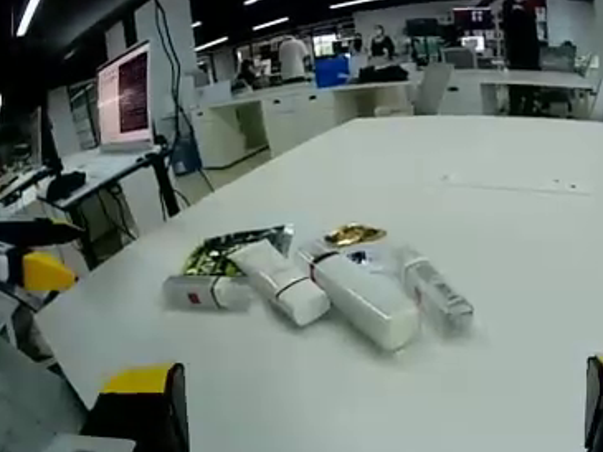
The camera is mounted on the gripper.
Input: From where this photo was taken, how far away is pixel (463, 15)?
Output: Approximately 4.131m.
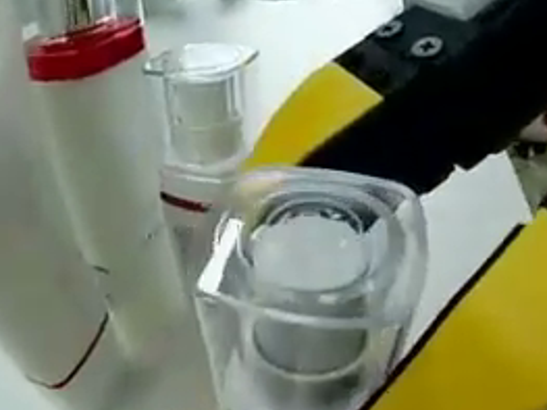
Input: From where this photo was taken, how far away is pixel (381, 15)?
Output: Approximately 0.814m.
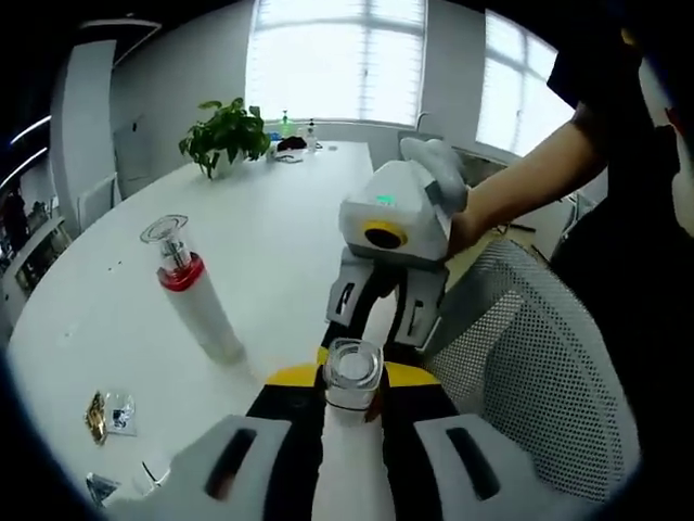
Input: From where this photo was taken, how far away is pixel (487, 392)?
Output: Approximately 0.156m.
